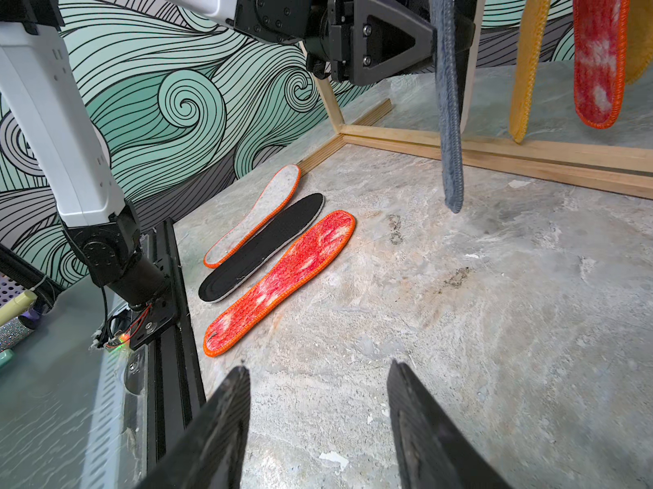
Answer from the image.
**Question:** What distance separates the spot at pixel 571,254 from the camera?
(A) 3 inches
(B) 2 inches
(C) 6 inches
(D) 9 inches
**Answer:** D

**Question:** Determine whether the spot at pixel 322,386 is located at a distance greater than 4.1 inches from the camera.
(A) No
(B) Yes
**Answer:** B

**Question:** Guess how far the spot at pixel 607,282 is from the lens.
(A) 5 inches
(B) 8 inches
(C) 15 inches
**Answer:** B

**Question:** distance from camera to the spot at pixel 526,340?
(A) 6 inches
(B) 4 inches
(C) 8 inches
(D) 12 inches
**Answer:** C

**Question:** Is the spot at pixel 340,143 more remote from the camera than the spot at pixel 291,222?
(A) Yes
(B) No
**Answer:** A

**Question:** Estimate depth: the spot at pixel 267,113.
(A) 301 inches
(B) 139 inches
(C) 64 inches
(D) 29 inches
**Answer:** D

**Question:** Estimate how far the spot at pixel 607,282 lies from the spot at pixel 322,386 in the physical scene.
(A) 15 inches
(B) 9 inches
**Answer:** B

